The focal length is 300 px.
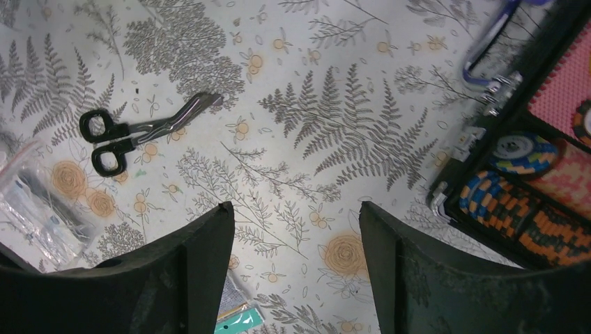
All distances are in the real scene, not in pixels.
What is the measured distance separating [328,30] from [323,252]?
201 millimetres

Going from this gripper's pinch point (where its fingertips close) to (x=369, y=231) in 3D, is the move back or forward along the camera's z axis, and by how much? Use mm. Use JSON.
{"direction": "back", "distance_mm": 20}

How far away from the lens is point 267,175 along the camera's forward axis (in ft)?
0.925

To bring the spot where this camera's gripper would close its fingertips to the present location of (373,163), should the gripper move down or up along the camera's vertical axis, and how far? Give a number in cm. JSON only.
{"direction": "up", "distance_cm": 2.5}

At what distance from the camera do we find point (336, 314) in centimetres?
30.0

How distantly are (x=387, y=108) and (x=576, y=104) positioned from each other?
135mm

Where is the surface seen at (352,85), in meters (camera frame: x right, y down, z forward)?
(0.047, -0.074, 0.259)

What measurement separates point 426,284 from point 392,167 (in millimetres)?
206

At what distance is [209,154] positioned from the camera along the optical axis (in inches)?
11.21

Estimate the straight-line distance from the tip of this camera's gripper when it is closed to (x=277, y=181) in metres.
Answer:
0.134

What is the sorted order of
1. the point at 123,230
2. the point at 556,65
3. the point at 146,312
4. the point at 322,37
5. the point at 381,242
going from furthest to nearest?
the point at 123,230
the point at 322,37
the point at 556,65
the point at 381,242
the point at 146,312

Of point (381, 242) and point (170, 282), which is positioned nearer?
point (170, 282)

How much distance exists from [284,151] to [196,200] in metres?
0.100

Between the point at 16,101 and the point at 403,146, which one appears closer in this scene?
the point at 403,146

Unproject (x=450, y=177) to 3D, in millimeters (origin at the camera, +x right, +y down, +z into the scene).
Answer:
(117, 6, 230)

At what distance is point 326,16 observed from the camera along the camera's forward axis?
0.826ft

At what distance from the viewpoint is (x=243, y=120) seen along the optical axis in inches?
10.84

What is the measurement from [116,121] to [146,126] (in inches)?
1.27

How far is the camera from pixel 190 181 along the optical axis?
29.2 centimetres

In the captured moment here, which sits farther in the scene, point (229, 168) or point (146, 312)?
point (229, 168)

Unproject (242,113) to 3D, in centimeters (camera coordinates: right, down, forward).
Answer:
(-5.0, -5.2, 27.4)

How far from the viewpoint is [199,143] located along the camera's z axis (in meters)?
0.284

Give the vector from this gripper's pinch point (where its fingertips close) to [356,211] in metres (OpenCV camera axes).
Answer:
(0.054, 0.019, 0.129)

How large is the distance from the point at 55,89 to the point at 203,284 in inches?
11.93

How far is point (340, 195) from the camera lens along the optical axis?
27.8cm

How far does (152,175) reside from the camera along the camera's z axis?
29.5 cm

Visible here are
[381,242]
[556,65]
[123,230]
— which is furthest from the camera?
[123,230]
